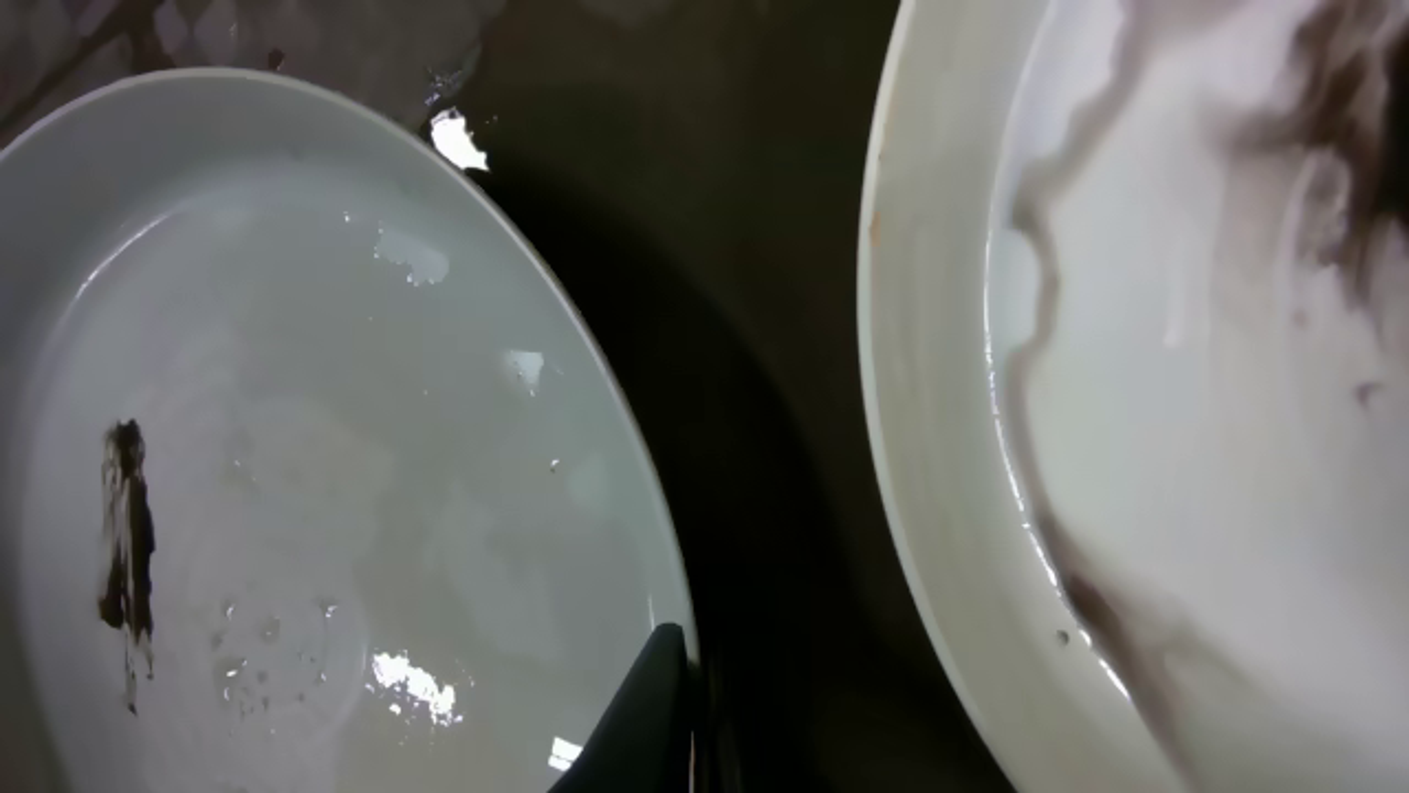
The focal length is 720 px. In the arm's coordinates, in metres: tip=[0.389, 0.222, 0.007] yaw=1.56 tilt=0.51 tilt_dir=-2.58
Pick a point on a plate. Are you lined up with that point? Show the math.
Plate: at (1189, 331)
Spot straight below the gripper: (720, 627)
Gap right in the picture ≈ 0.058 m
Gap up in the picture ≈ 0.043 m
Picture right, in the arm's axes = (cos(yaw), sin(yaw)) = (cos(1.56), sin(1.56)) = (0.011, 1.000)
Picture up, in the arm's axes = (-sin(yaw), cos(yaw)) = (-1.000, 0.011)
Move = gap right × picture right + gap up × picture up = 0.058 × (0.011, 1.000) + 0.043 × (-1.000, 0.011) = (-0.042, 0.058) m
Goal = tip + move = (0.389, 0.222) + (-0.042, 0.058) = (0.347, 0.280) m
Length of the move = √((-0.042)² + 0.058²) = 0.072 m
Lined up (within 0.02 m)? 0.072 ≥ 0.02, so no
